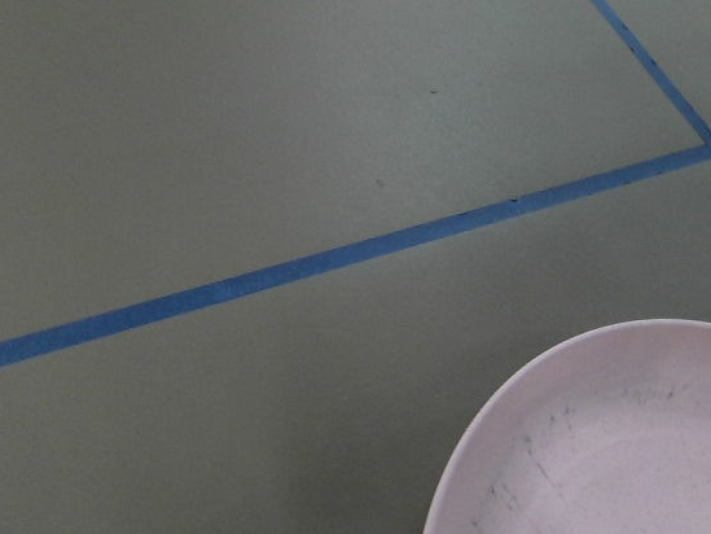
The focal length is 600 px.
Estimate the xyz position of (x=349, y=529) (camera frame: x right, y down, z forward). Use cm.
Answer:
(-0.2, 9.4, 21.3)

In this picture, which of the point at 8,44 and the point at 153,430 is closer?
the point at 153,430

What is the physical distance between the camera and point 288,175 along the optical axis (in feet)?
0.942

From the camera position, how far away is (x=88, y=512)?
20.4 cm

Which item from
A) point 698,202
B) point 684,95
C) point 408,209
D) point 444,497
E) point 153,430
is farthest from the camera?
point 684,95

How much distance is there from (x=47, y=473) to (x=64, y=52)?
0.680ft

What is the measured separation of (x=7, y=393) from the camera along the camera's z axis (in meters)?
0.220

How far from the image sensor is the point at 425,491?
0.733 feet

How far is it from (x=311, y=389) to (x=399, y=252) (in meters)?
0.077

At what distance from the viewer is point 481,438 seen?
20.9 cm

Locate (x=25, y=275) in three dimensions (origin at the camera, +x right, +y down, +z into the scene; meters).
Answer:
(-0.133, 0.003, 0.244)

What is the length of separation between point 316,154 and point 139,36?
11.6cm

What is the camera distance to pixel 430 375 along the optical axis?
247 mm

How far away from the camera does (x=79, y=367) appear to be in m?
0.228

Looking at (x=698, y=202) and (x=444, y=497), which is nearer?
(x=444, y=497)

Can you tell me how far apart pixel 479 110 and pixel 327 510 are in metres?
0.220

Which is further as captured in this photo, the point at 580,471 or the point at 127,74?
the point at 127,74

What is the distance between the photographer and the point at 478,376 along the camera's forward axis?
0.819ft

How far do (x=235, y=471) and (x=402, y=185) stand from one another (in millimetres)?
152

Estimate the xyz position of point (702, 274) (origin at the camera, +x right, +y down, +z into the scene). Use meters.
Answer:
(0.171, 0.004, 0.294)

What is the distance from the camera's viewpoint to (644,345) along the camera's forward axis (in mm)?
233

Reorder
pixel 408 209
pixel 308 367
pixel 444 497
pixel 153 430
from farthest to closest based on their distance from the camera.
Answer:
pixel 408 209, pixel 308 367, pixel 153 430, pixel 444 497

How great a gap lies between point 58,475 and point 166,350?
57 millimetres
